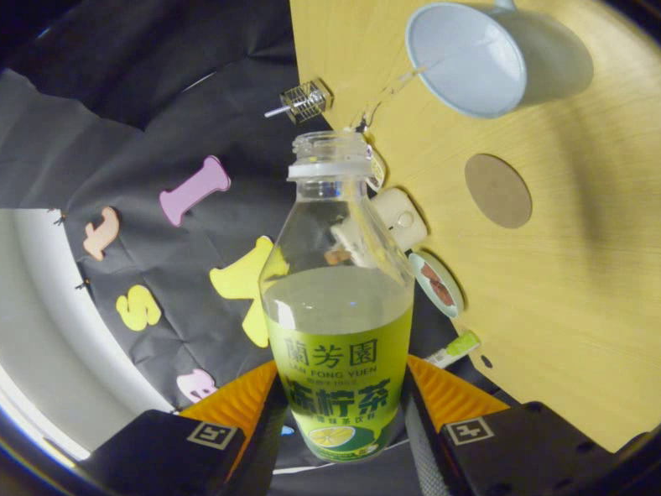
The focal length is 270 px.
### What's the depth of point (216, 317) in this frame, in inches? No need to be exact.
35 inches

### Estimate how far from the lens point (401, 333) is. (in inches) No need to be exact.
4 inches

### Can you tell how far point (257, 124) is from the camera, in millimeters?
802 millimeters

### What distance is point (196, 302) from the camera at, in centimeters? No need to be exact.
88 centimeters

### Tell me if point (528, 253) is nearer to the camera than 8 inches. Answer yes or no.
No

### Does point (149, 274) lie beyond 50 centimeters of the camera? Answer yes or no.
Yes

